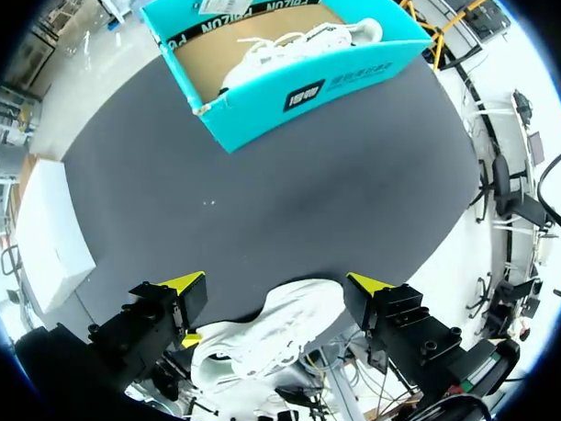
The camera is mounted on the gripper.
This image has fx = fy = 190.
For my depth test, please say which of the point at column 196, row 301 and the point at column 243, row 153 is the farther object.
Answer:
The point at column 243, row 153 is further away.
What distance is the point at column 222, row 276 from the camera at?
Answer:
Around 0.301 m.
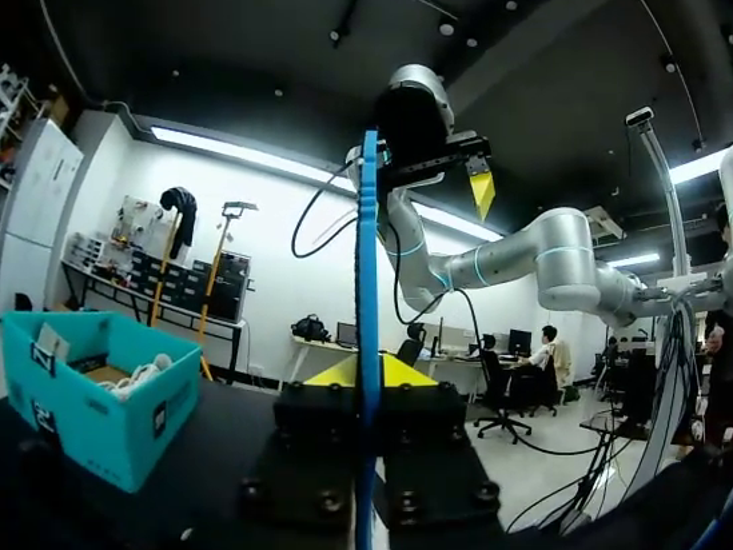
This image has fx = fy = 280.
For my depth test, please say which of the point at column 517, row 349 and the point at column 167, row 290 is the farther object.
Answer:
The point at column 517, row 349 is further away.
What distance is the point at column 466, row 206 from the camera at?
Answer:
Around 3.693 m.
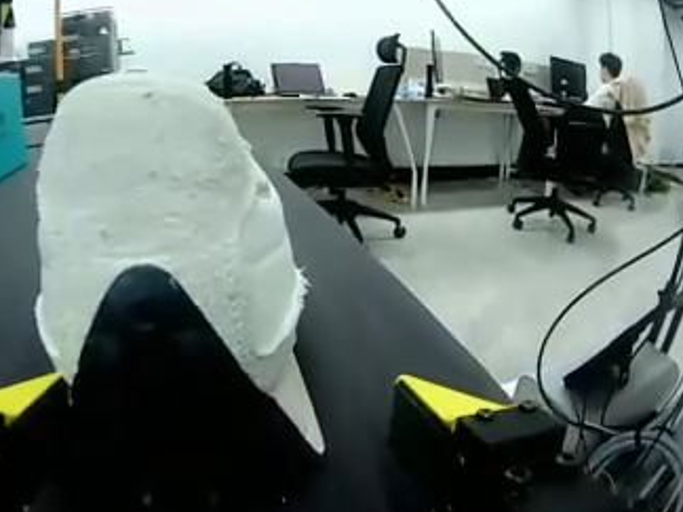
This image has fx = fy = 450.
For my depth test, please say which of the point at column 523, row 407 and the point at column 230, row 49 is the farther object.
Answer:
The point at column 230, row 49 is further away.
What distance is the point at column 587, row 95 from the camera at?
Answer:
Around 3.465 m.
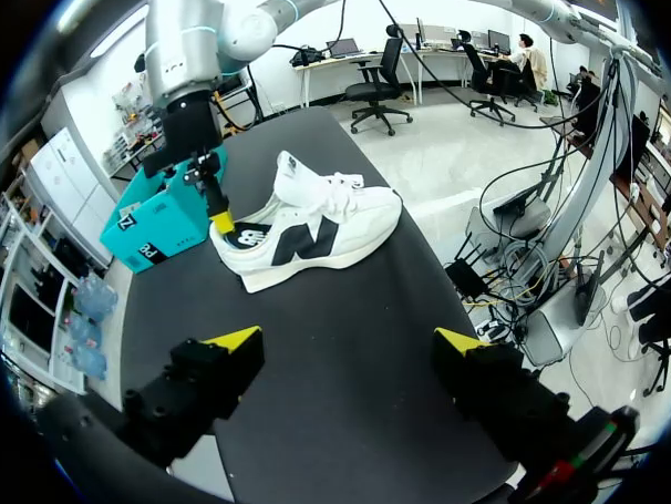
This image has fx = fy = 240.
For my depth test, please say which of the point at column 509, row 193 and the point at column 417, row 230 is the farther object.
Answer:
The point at column 509, row 193 is further away.
What distance is the point at column 422, row 127 from the camera at?
Answer:
Around 2.018 m.
